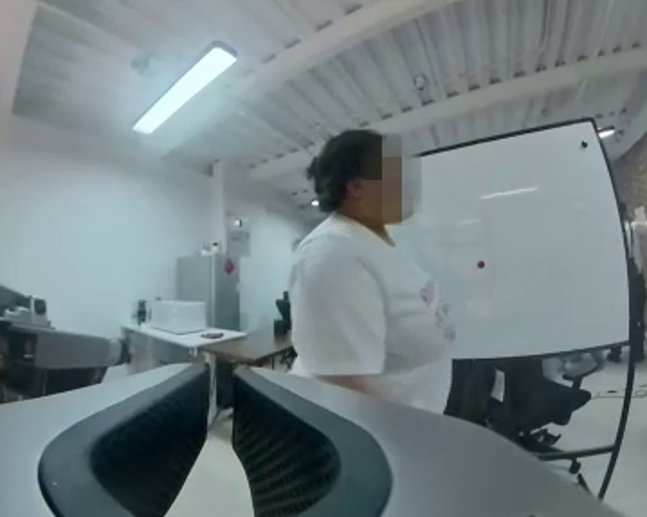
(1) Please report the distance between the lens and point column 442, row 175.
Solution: The distance from the camera to point column 442, row 175 is 137.5cm.
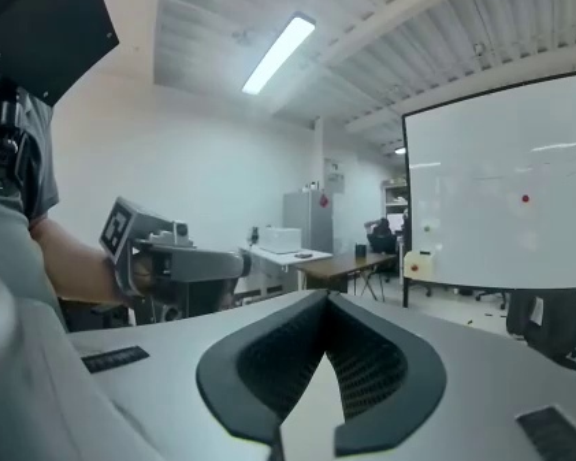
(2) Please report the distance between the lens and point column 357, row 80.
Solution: The distance from the camera to point column 357, row 80 is 243.3cm.
